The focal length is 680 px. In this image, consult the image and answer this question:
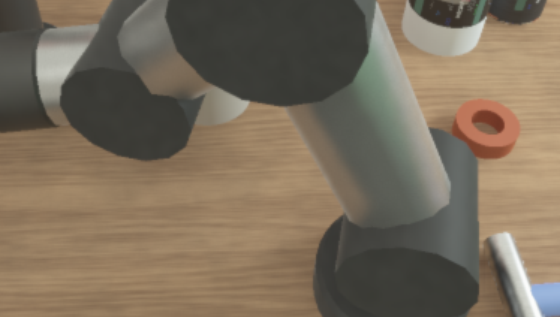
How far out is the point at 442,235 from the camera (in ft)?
1.400

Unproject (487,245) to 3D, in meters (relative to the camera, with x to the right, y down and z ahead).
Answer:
(0.171, 0.072, 0.567)

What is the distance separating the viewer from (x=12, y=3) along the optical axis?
0.594 metres

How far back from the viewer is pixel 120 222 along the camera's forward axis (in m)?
0.588

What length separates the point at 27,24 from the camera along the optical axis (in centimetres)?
62.0

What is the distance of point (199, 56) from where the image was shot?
12.84 inches

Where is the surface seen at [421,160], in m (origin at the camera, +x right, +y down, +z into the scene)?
(0.085, 0.001, 0.408)

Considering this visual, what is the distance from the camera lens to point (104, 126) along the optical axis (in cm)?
49.1

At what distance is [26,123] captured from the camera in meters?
0.496

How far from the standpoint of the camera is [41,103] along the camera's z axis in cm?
48.4

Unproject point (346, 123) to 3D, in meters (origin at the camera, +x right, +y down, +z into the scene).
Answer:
(0.036, -0.019, 0.367)

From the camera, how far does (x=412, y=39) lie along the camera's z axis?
2.438 feet
